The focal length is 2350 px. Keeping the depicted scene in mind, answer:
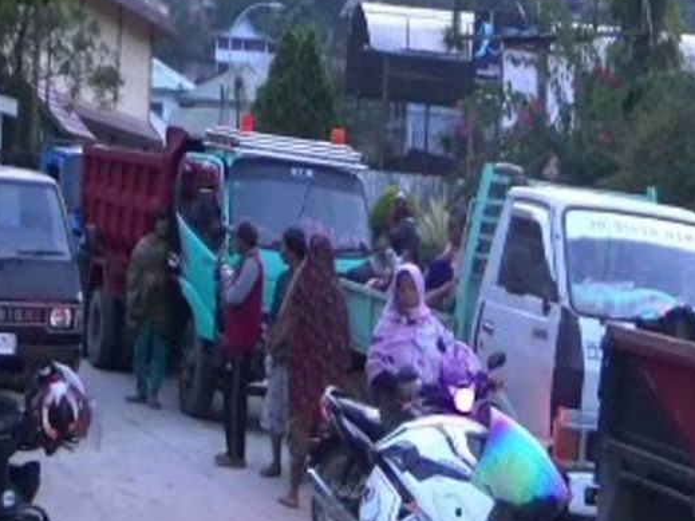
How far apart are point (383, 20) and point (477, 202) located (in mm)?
32856

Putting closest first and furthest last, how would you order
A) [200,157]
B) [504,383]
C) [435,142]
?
[504,383] < [200,157] < [435,142]

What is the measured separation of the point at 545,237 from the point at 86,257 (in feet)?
34.3

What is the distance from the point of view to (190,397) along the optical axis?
1986 cm

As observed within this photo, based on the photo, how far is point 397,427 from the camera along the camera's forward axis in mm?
8088

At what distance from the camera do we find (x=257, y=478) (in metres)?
16.6

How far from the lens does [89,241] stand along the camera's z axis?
78.0ft

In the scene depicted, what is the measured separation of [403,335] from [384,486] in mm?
6874

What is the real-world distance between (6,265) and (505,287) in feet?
17.9

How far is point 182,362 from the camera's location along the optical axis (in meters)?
20.3

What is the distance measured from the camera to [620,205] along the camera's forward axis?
46.0ft

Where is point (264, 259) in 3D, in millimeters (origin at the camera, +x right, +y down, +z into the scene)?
(-687, -11, 19475)

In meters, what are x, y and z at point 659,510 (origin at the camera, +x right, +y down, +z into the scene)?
(1.24, 0.99, 9.35)

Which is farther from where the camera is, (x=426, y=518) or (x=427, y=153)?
(x=427, y=153)

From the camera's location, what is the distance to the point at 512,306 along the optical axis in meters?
13.9

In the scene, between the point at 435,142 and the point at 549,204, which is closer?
the point at 549,204

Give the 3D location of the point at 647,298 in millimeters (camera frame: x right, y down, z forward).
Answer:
(1716, 215, 13503)

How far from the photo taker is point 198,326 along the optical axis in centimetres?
1968

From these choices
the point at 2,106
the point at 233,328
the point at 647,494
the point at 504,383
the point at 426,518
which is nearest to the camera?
the point at 426,518

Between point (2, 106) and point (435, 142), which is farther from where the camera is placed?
point (435, 142)

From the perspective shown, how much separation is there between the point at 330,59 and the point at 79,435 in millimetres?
46710

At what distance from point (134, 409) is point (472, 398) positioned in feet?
32.1

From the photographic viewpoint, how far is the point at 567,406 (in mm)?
12896
